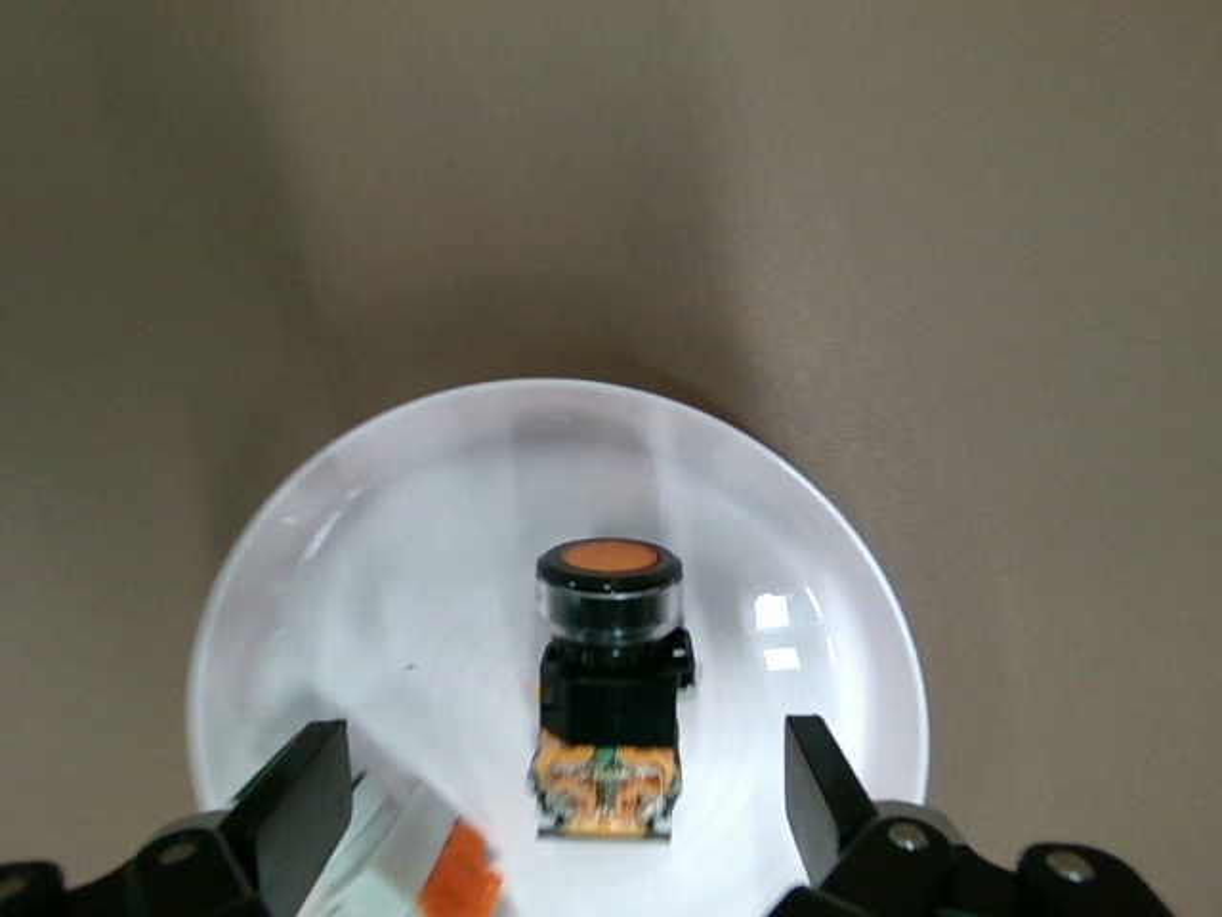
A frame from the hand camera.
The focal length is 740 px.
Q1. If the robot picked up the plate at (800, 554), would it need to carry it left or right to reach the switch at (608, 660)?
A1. Left.

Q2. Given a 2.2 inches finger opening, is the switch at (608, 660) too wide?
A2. No.

